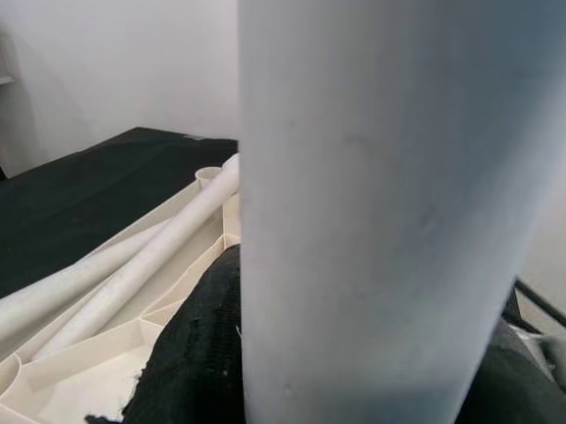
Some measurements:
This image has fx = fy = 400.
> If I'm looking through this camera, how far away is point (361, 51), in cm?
4.2 cm
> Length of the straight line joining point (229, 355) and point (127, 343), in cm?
32.4 cm
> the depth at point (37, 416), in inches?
11.6 in
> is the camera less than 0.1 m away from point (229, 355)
yes
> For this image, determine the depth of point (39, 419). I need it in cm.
29.3 cm
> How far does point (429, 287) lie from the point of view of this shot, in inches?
2.1 in
